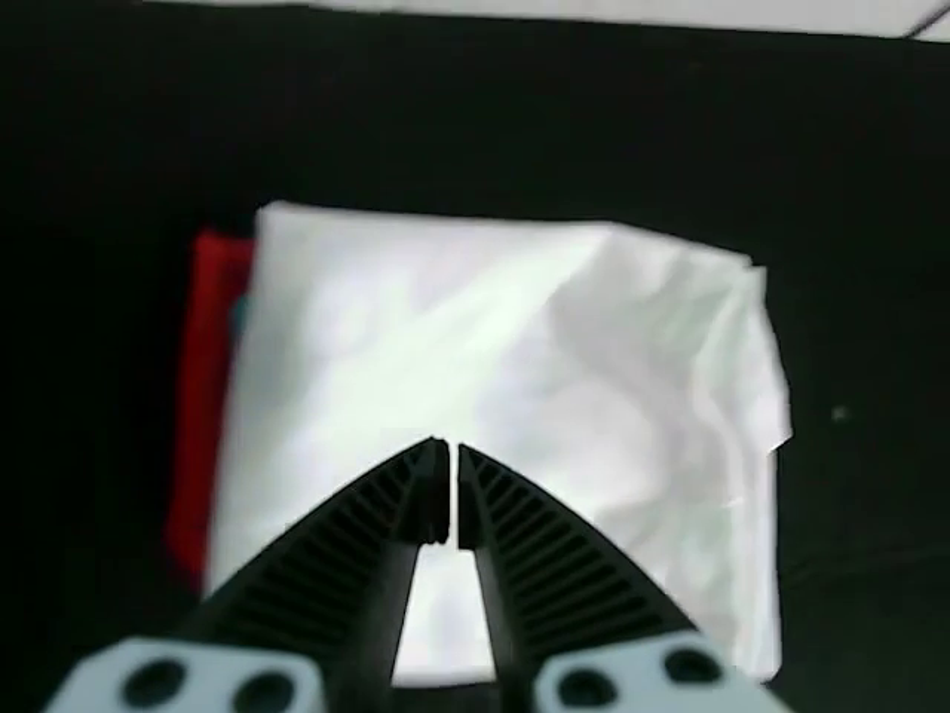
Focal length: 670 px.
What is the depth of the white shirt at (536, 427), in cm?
28.5
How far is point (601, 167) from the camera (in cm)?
33.6
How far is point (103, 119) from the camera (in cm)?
30.3
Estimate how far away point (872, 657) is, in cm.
29.6
